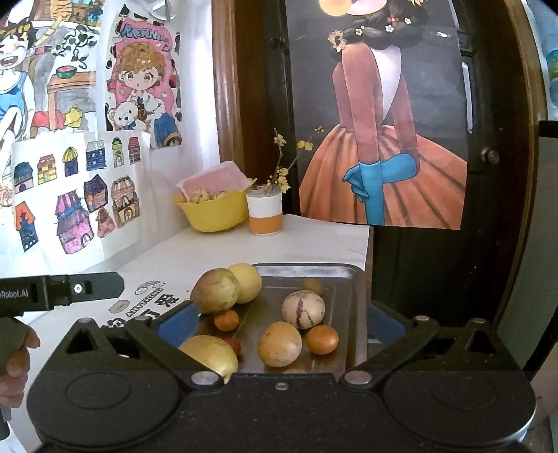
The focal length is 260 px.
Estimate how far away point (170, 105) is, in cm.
57.9
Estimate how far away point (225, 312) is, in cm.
30.4
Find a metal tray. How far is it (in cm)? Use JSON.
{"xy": [344, 294], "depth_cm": 35.0}
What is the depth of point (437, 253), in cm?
82.4
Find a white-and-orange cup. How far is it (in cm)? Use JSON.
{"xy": [264, 202], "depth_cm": 57.0}
